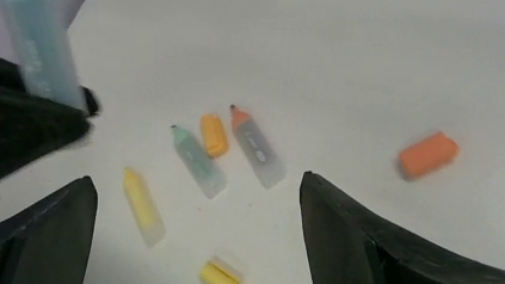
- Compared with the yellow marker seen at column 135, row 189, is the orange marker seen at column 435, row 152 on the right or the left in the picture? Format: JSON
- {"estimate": "right"}
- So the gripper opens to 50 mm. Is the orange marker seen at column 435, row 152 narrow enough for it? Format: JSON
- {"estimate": true}
